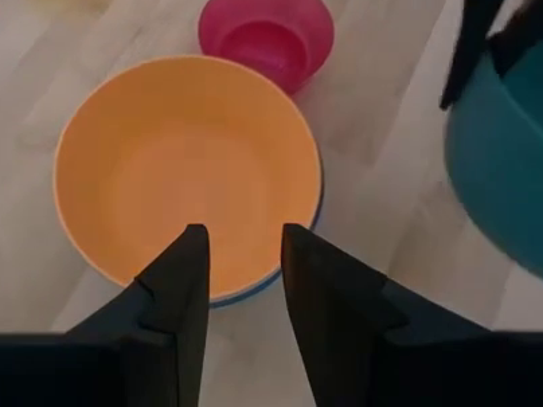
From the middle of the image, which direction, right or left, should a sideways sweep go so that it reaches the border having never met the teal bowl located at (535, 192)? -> left
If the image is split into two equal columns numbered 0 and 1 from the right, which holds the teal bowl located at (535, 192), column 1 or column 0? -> column 0
